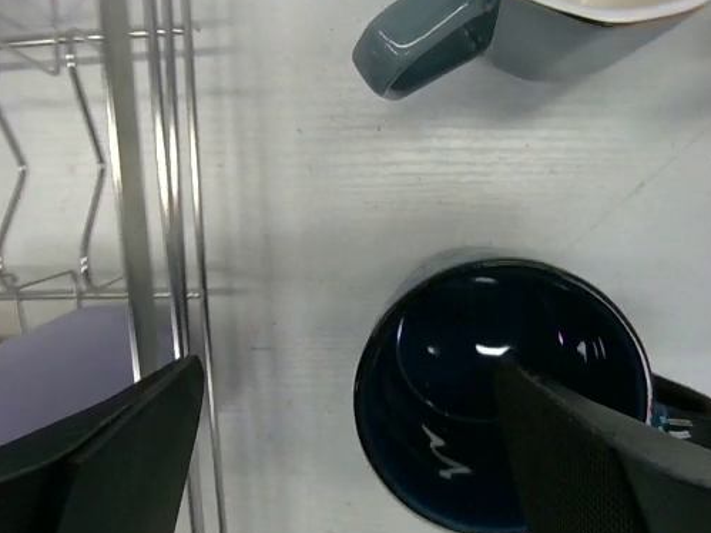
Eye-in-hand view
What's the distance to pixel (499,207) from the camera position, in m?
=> Around 0.245 m.
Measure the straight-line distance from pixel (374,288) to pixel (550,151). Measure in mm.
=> Somewhere around 96 mm.
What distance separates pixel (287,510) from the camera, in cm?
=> Maybe 27.2 cm.
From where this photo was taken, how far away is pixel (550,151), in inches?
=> 9.5 in from the camera.
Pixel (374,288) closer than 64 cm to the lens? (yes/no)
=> Yes
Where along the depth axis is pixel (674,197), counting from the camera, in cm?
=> 23.7 cm or so.
